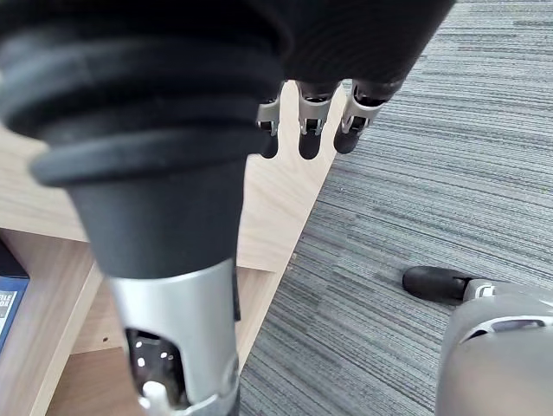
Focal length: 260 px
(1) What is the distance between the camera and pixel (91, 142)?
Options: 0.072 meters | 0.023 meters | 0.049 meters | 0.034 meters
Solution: 0.049 meters
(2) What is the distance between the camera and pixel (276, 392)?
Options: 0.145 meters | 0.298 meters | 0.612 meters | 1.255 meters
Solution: 0.612 meters
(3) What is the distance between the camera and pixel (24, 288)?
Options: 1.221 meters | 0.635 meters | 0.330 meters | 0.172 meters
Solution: 0.330 meters
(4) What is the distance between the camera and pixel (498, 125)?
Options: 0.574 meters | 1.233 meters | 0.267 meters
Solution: 0.574 meters
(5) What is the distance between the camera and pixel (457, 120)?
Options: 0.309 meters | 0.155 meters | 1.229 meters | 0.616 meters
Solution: 0.616 meters
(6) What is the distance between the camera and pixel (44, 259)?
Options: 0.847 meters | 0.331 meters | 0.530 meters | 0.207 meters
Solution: 0.331 meters
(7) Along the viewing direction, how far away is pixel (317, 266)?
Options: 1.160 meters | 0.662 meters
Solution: 0.662 meters
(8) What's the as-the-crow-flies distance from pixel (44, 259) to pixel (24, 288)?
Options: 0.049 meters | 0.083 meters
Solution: 0.049 meters
